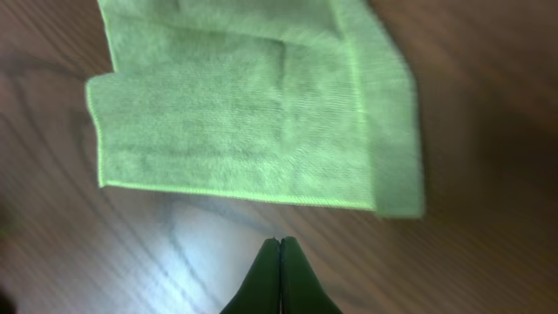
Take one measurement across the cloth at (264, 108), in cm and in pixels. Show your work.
True span ≈ 27.7 cm
Edges: (89, 108), (416, 108)
Apparent span = 416 − 89 = 327 px
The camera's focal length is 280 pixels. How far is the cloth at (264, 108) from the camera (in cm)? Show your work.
Distance from the camera = focal length × true span ÷ apparent span = 280 × 27.7 ÷ 327 = 23.7 cm
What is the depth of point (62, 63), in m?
0.265
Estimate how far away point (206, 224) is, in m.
0.230
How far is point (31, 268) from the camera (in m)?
0.244
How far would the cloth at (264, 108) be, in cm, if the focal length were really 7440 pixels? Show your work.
Distance from the camera = focal length × true span ÷ apparent span = 7440 × 27.7 ÷ 327 = 630.2 cm
